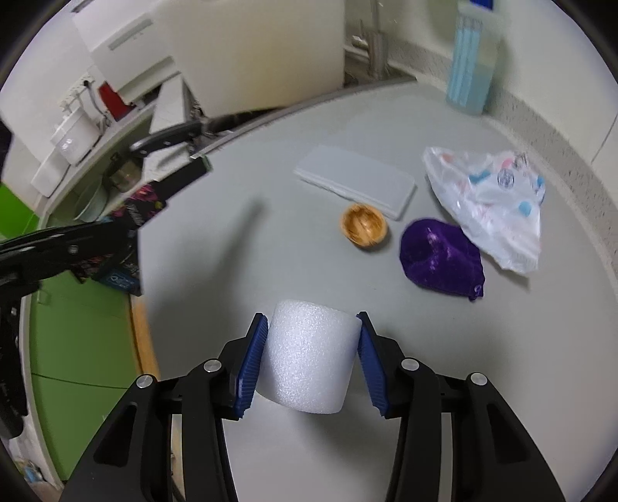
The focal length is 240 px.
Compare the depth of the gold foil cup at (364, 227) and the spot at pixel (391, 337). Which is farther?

gold foil cup at (364, 227)

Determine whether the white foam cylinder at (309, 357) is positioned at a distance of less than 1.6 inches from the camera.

no

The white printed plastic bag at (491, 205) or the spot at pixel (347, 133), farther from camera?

spot at pixel (347, 133)

